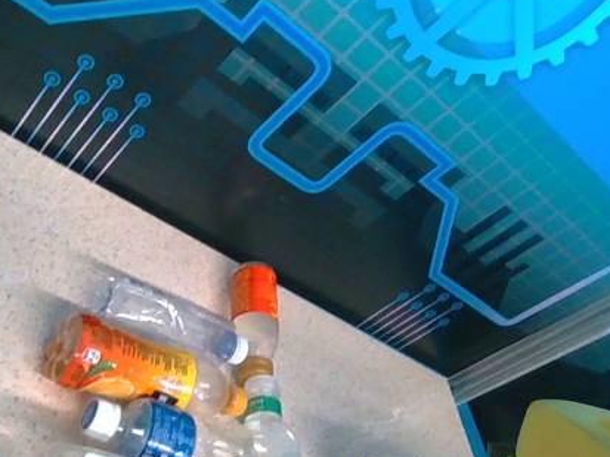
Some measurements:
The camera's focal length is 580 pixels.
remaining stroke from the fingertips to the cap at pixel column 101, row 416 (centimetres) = 26.7
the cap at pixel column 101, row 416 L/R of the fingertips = left
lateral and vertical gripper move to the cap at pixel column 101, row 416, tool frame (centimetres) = left 10.5, down 28.0
